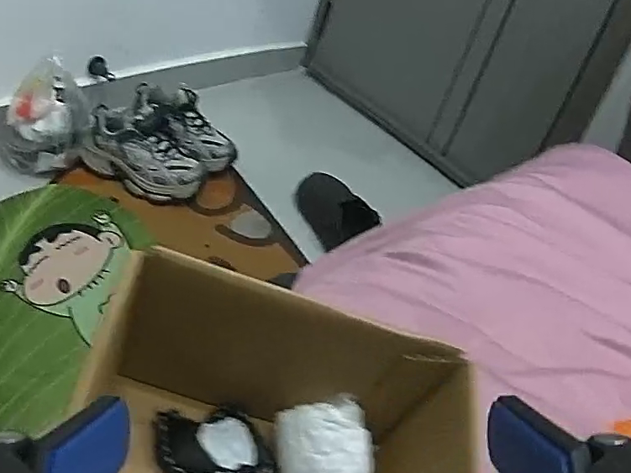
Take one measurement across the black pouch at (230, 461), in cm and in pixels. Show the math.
Physical size ≈ 5.4 cm
Opposite edges: (160, 468), (275, 458)
Size in the image = √((275 - 160)² + (468 - 458)²) = 115 px
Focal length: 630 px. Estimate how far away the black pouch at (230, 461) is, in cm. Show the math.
Distance = focal length · physical size / size in the image = 630 · 5.4 / 115 = 29.6 cm
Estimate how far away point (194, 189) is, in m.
1.132
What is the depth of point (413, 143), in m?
1.539
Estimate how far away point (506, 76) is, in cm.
131.3
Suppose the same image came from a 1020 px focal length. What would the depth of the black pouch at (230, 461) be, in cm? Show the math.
Distance = focal length · physical size / size in the image = 1020 · 5.4 / 115 = 47.9 cm
